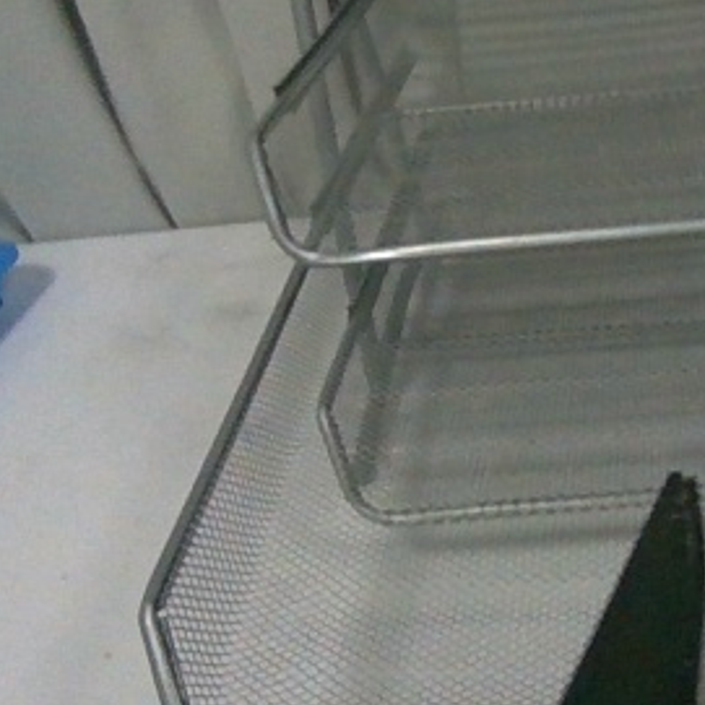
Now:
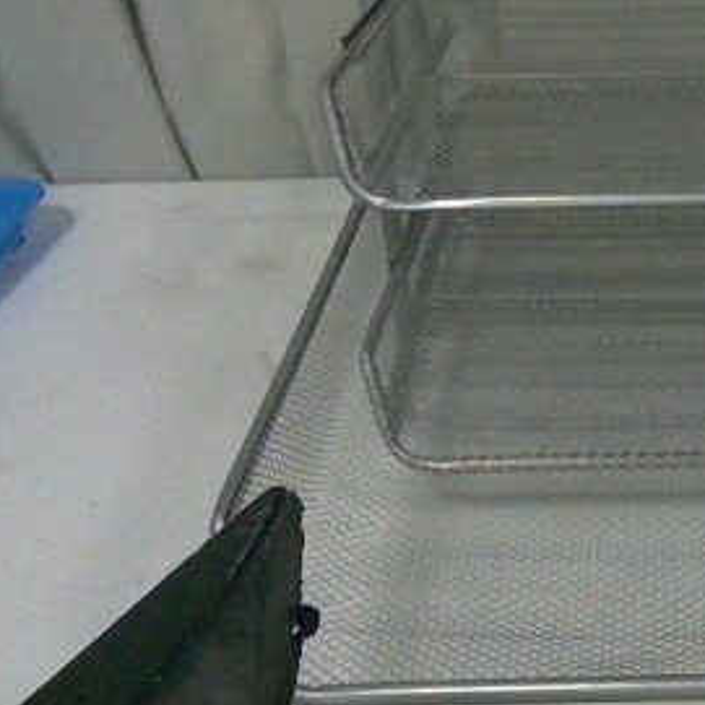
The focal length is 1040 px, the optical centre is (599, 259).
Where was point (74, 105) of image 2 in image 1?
[42, 164]
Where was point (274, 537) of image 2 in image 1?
on the gripper
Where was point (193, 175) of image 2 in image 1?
[169, 224]
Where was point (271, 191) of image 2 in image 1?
[247, 236]
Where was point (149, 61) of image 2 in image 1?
[113, 115]
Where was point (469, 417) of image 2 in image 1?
[442, 461]
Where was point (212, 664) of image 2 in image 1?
on the gripper
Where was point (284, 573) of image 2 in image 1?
on the gripper
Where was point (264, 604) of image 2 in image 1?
on the gripper
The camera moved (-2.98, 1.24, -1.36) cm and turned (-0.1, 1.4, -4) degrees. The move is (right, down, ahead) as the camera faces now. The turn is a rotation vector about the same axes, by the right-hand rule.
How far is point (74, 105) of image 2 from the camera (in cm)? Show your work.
Match in image 1: (42, 164)
Lens distortion: small
Corrected for the turn = (42, 164) rotated by (0.1, -1.4, 4) degrees = (17, 121)
Shift in x = 17 - 74 = -57 px
Pixels from centre = 17 - 599 = -582 px
Depth = (focal length · move right - pixels from centre · move ahead) / shift = (1040 · (-2.98) - (-582) · (-1.36)) / (-57) = (-3099.2 - 791.52) / (-57) = -3890.72 / (-57) = 68.3 cm
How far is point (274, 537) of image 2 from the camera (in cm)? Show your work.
Match in image 1: it moves with the camera, so can't triangulate
Depth ≈ 9.2 cm
